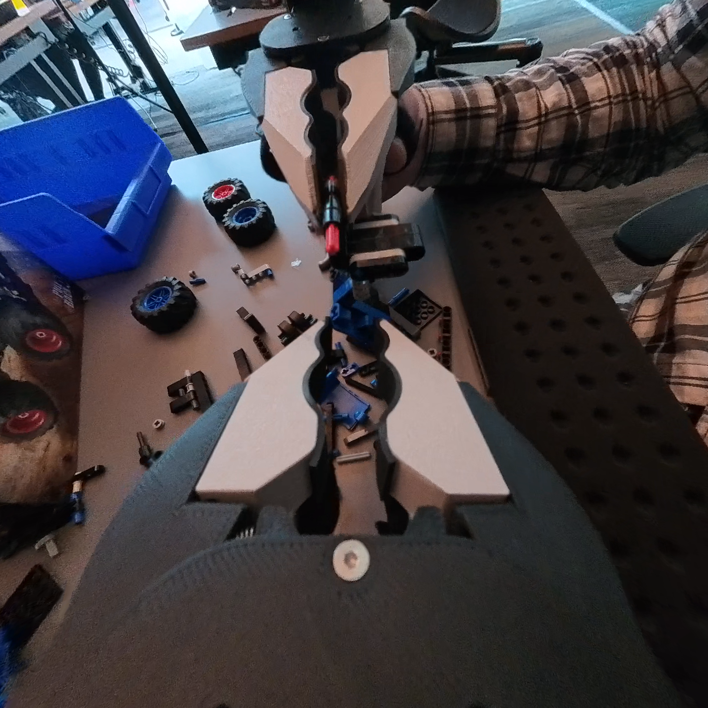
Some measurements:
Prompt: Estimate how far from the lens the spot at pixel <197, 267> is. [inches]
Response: Approx. 13.4 inches.

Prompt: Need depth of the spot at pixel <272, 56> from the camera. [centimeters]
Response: Approx. 16.1 centimeters.

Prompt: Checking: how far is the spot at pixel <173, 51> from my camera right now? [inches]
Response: Approx. 131.2 inches.

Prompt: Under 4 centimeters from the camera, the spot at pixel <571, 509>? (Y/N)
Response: N.

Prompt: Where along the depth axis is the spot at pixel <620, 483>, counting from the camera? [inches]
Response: Approx. 6.0 inches.

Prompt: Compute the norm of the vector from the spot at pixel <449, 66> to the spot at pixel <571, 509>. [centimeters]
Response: Approx. 115.8 centimeters.

